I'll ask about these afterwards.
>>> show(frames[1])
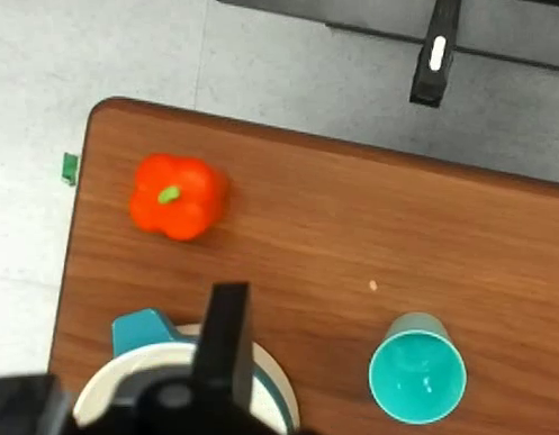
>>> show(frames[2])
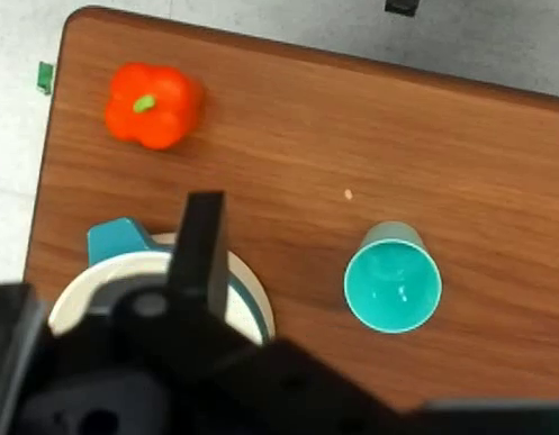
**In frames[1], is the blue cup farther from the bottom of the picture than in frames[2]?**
No

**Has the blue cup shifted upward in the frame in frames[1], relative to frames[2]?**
No

